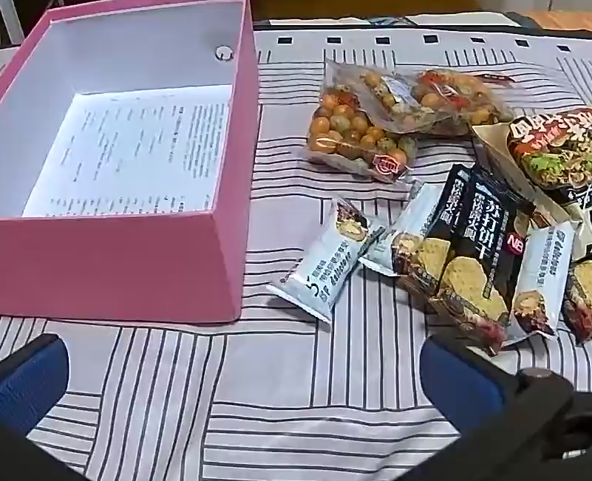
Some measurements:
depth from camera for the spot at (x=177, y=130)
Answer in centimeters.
It's about 50 cm away.

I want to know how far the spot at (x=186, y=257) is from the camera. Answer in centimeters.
Looks like 31 cm.

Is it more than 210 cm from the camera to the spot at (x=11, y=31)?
no

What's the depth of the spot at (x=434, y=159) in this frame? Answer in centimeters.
Depth: 45 cm.

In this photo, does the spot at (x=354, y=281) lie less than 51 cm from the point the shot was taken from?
yes

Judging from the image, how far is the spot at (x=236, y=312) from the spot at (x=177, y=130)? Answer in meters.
They're about 0.22 m apart.

